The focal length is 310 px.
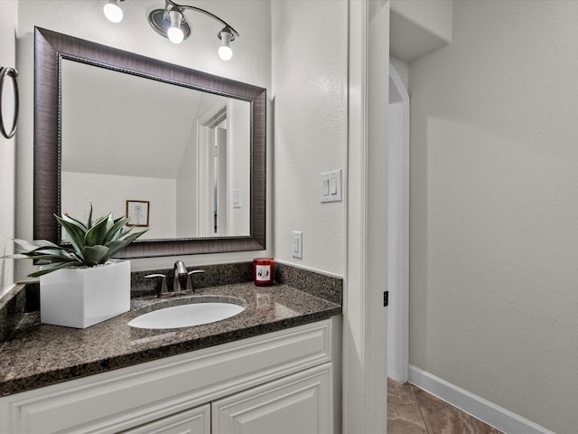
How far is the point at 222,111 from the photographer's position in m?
1.50

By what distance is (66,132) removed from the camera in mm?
1141

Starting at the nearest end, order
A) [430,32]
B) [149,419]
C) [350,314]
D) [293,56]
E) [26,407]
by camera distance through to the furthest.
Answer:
[26,407] < [149,419] < [350,314] < [293,56] < [430,32]

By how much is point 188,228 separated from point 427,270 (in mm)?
1551

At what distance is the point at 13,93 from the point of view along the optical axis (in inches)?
38.2

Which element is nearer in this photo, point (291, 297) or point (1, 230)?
point (1, 230)

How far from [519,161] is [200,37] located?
1.70 metres

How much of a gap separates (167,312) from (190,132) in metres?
0.80

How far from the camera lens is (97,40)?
47.2 inches

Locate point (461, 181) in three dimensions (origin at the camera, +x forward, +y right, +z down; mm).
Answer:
(1838, 1042, -215)

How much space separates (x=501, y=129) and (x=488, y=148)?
11 centimetres

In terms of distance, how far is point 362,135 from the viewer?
108cm

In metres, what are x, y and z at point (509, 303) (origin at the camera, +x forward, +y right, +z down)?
(1.63, 1.18, 0.46)

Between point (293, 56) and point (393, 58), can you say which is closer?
point (293, 56)

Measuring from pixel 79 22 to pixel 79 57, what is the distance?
14cm

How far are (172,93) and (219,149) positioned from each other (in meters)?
0.31

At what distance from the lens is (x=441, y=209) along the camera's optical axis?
1.95 meters

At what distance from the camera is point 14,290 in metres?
0.97

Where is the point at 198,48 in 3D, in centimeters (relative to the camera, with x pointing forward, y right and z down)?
(141, -42, -78)

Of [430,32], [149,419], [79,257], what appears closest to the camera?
[149,419]

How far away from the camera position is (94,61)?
1188 millimetres

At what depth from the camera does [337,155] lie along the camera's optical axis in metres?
1.19

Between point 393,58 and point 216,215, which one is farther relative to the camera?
point 393,58
